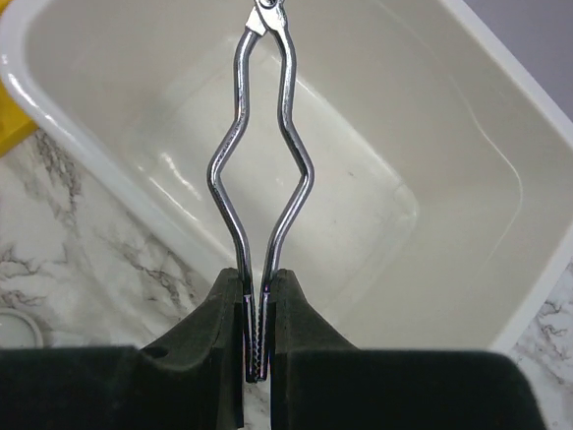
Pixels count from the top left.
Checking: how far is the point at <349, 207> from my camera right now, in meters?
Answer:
0.404 meters
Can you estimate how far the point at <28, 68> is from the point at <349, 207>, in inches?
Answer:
11.7 inches
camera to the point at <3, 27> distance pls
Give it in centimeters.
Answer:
18.7 centimeters
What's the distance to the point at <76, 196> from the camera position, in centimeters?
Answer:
34.9 centimeters
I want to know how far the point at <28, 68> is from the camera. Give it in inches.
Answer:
7.5 inches
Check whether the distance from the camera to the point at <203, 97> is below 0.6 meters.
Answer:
yes
